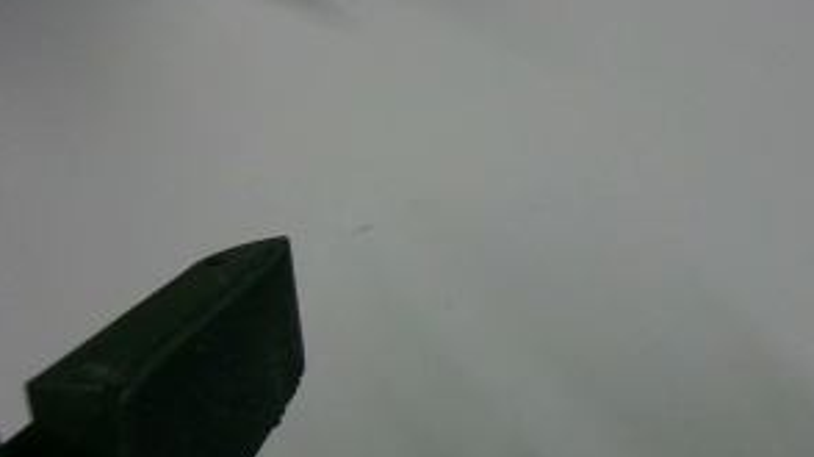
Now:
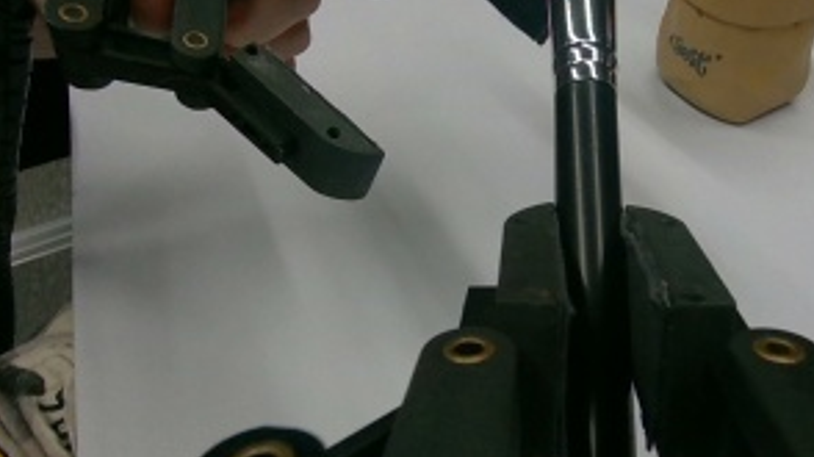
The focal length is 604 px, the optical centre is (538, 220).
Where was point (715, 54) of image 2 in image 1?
out of view
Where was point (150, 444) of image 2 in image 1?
out of view
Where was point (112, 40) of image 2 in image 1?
out of view
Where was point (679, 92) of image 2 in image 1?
out of view
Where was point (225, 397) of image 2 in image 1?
out of view
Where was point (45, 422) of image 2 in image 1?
out of view
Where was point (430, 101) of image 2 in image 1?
out of view
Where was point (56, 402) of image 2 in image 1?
out of view
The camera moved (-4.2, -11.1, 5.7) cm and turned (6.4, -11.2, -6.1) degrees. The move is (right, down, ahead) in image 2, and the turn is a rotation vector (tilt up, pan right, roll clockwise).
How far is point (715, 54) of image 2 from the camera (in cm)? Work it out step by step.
In image 1: out of view, so can't triangulate
Depth by eye ~ 30.2 cm
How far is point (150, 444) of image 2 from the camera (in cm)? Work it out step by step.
In image 1: out of view, so can't triangulate
Depth by eye ~ 21.2 cm
